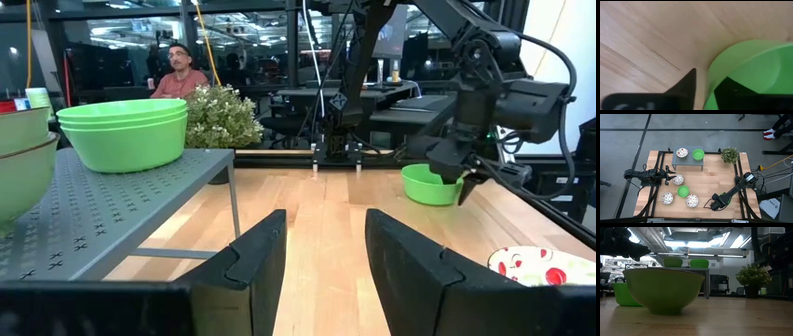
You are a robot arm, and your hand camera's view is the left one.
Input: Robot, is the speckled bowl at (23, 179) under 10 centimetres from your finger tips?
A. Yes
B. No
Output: B. No
